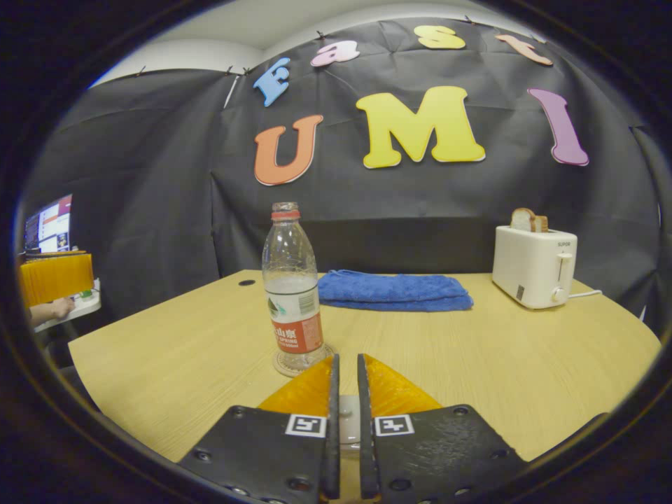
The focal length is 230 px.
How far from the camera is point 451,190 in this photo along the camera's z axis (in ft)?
1.709

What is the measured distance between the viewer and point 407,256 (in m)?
0.616

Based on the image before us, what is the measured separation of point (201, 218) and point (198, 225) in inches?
1.53

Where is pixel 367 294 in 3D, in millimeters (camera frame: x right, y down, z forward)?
(65, 101, 466)

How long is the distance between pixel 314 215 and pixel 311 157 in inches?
9.29

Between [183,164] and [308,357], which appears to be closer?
[308,357]

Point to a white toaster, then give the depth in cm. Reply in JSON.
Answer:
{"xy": [533, 265], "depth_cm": 29.0}

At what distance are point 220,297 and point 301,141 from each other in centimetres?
65.1

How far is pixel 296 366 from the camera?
0.253 meters

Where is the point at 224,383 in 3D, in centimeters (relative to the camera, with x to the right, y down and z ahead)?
(-14.9, 19.2, 22.0)

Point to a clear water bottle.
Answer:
(292, 295)

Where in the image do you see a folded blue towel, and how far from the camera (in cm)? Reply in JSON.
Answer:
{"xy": [393, 289], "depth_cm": 47.1}

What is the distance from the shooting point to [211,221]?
0.918 metres

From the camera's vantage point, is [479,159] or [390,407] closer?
[390,407]

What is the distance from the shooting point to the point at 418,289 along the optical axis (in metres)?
0.457

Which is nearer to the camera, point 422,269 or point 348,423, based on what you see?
point 348,423

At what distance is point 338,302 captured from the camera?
0.483 meters

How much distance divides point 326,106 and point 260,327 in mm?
836

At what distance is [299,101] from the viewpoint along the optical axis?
0.736m

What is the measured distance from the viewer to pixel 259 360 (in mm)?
283

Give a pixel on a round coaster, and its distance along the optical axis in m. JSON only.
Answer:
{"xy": [281, 367], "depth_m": 0.260}
